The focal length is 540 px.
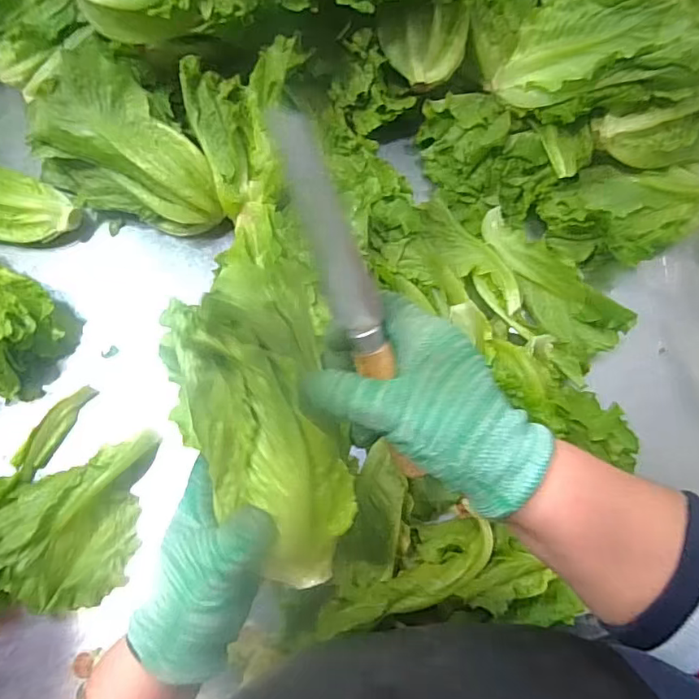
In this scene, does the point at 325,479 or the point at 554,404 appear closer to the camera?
the point at 325,479

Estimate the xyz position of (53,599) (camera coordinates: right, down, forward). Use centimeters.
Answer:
(-23.2, 19.4, 42.8)

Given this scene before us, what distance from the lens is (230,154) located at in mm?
497

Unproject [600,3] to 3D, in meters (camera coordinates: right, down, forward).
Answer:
(0.231, -0.319, 0.485)

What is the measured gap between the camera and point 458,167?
536mm

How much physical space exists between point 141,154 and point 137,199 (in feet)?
0.135

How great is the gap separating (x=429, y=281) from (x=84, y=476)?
334 millimetres

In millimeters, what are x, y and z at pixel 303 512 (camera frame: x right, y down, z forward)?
(-23, 79, 269)

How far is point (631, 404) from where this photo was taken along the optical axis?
1218 mm

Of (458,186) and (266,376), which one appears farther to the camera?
(458,186)

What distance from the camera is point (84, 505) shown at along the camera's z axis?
444mm

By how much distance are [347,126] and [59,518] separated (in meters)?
0.445

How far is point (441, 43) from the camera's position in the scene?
0.506 metres

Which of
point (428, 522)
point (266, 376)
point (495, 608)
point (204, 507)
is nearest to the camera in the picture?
point (266, 376)

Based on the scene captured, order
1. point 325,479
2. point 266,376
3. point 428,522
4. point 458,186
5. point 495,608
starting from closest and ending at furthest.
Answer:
point 266,376 < point 325,479 < point 495,608 < point 428,522 < point 458,186

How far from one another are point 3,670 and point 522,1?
73.5 centimetres

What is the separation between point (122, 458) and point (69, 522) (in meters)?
0.062

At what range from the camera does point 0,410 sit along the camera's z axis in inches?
19.69

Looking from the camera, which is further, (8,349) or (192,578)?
(8,349)

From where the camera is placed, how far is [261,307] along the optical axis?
261 millimetres

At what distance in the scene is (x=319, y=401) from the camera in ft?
0.870

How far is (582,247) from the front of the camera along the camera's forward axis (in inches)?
21.15

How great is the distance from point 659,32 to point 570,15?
0.255 feet
